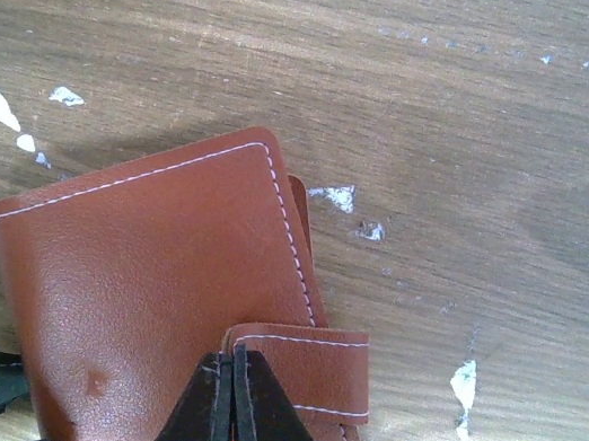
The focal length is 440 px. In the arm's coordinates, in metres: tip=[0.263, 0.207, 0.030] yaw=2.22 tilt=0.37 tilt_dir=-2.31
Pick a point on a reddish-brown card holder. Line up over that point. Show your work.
Reddish-brown card holder: pixel (151, 292)
Where the gripper would land: (239, 341)
Gap right in the picture ≈ -0.018 m
Gap up in the picture ≈ 0.018 m
Picture right, in the arm's axes = (cos(yaw), sin(yaw)) = (cos(2.22), sin(2.22)) = (-0.605, 0.797)
Picture up, in the arm's axes = (-sin(yaw), cos(yaw)) = (-0.797, -0.605)
Move = gap right · picture right + gap up · picture up = -0.018 · (-0.605, 0.797) + 0.018 · (-0.797, -0.605) = (-0.003, -0.025) m
Goal = tip + move = (0.263, 0.207) + (-0.003, -0.025) = (0.260, 0.182) m
Distance to move = √((-0.003)² + (-0.025)²) = 0.025 m
Lined up to begin with (within 0.02 m)? 0.025 ≥ 0.02, so no
